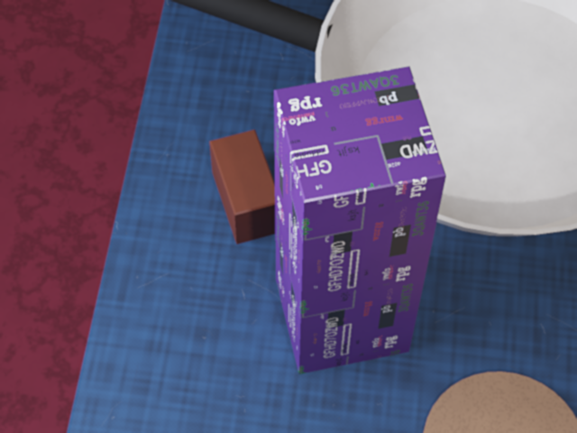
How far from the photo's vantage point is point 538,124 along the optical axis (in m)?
0.82

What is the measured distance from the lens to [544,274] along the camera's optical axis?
77.4 centimetres

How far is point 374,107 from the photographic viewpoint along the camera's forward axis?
23.41 inches

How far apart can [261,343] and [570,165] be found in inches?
9.13

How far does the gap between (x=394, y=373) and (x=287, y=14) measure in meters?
0.24

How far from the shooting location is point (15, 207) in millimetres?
1825

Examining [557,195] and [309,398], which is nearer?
[309,398]

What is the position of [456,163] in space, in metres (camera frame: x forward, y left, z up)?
(0.810, -0.108, 0.034)

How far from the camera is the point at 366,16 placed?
0.85 meters

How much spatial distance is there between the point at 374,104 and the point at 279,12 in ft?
0.77

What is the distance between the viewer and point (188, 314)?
0.76 m

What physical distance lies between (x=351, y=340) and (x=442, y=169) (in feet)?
0.55

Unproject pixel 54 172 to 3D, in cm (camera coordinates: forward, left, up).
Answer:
(185.5, 34.4, 6.4)

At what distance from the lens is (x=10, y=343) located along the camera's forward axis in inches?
67.63

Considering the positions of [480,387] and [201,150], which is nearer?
[480,387]

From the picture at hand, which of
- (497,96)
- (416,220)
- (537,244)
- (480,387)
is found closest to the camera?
(416,220)

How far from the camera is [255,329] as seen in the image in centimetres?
75.5
